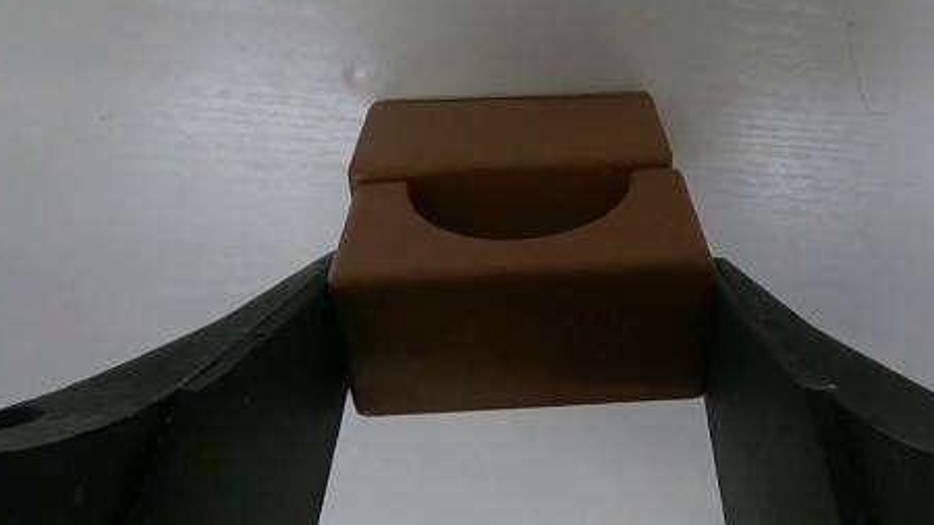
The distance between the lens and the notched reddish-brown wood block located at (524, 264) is 12.7 cm.
